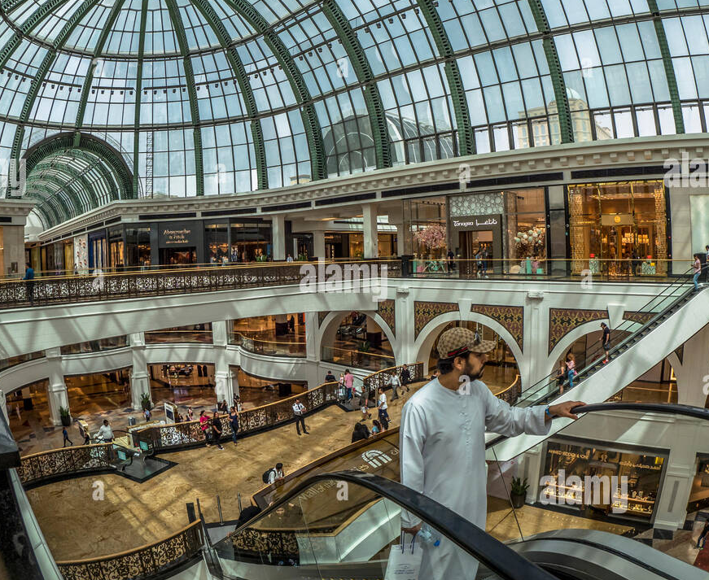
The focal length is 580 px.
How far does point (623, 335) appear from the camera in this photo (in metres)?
16.9

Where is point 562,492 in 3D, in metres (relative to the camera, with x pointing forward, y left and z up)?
(3.96, -1.44, -1.40)

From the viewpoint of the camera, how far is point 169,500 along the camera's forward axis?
1387cm

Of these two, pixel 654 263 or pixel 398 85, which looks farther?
pixel 398 85

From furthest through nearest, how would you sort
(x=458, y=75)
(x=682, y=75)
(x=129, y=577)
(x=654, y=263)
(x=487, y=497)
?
(x=458, y=75) → (x=682, y=75) → (x=654, y=263) → (x=129, y=577) → (x=487, y=497)

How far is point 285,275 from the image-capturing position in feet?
85.8

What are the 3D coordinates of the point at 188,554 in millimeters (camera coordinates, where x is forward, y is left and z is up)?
(11550, 3412, -5436)

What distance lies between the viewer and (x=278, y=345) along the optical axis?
33330mm

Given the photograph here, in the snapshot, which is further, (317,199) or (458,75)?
(317,199)

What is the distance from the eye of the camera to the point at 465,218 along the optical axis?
90.5 ft

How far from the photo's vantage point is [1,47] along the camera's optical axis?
107 feet

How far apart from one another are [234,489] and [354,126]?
22844mm

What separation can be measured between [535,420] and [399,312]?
76.8 ft

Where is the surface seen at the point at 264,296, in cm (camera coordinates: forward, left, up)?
(2529, 397, -32)

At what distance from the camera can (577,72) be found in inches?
961

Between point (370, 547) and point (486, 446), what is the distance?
86 centimetres

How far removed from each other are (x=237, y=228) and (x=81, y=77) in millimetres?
13537

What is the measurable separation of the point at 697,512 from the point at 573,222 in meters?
22.9

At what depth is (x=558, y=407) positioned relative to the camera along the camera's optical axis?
3.26 m

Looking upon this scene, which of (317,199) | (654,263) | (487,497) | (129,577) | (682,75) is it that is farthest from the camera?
(317,199)

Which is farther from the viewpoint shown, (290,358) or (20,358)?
(20,358)

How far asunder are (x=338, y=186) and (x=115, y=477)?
2086cm

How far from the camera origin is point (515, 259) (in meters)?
22.1
